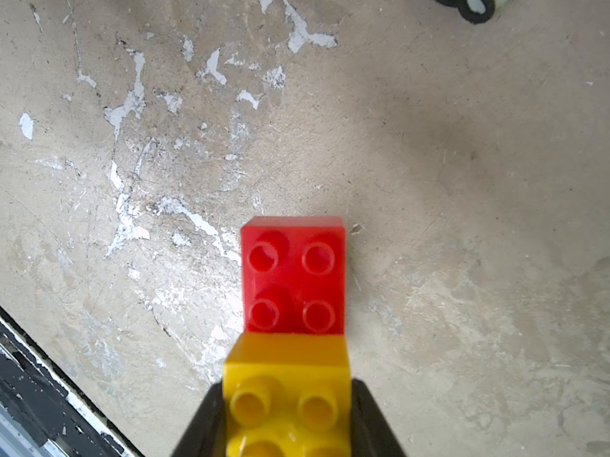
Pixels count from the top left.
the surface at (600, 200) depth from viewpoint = 22.3 cm
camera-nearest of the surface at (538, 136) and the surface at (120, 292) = the surface at (538, 136)
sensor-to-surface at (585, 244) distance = 22.9 cm
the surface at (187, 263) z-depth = 24.5 cm
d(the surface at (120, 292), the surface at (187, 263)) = 6.1 cm
